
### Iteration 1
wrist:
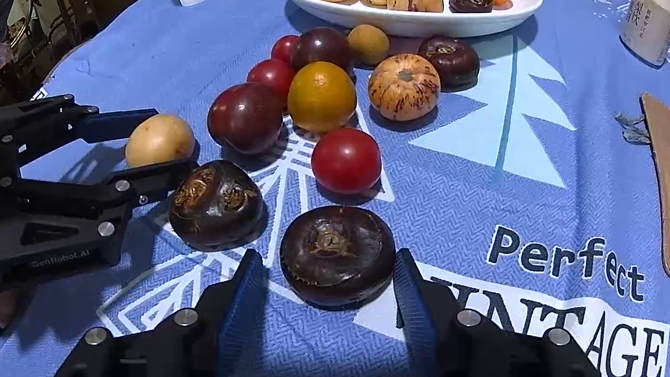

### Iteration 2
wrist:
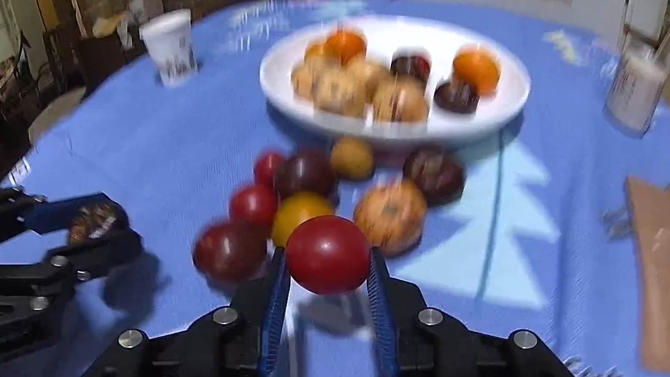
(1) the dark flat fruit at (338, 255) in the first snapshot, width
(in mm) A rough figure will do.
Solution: 43 mm
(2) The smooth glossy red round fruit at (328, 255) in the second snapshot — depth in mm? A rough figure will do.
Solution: 105 mm
